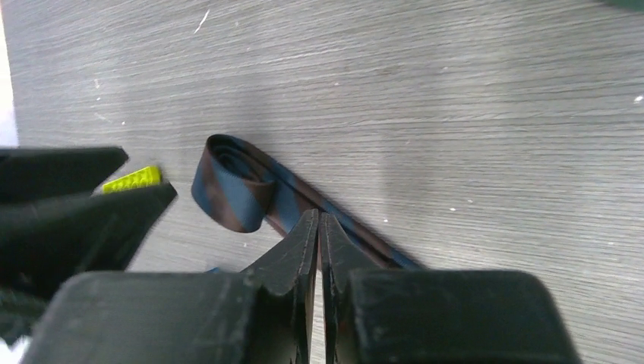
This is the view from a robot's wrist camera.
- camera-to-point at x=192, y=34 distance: 298 mm.
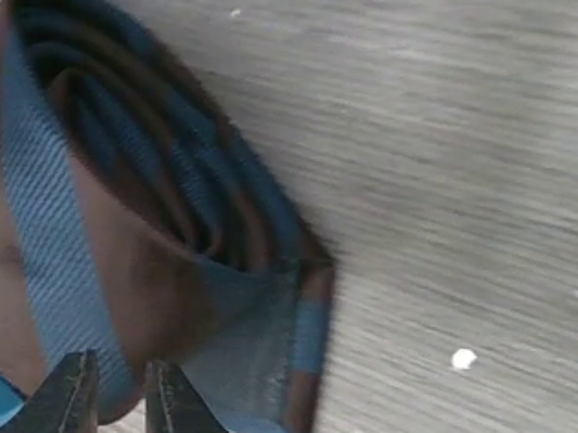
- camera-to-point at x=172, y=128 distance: 183 mm.
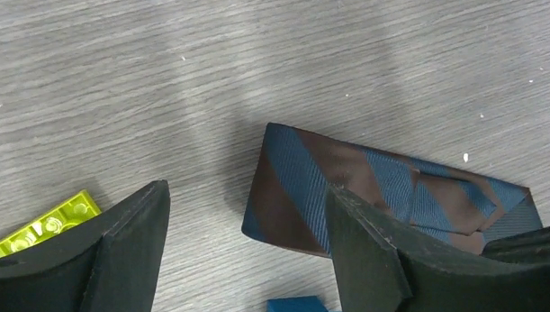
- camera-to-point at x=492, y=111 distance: 265 mm.
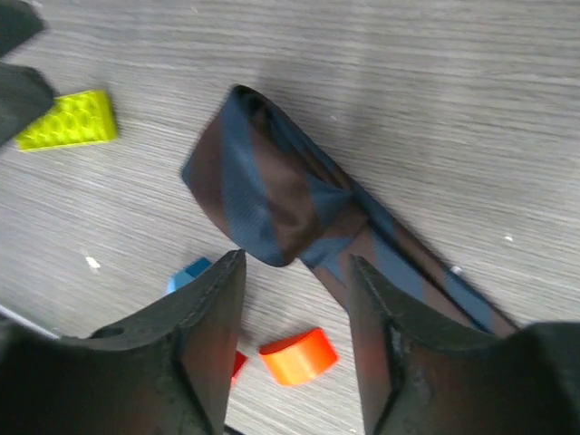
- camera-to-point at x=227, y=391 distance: 122 mm.
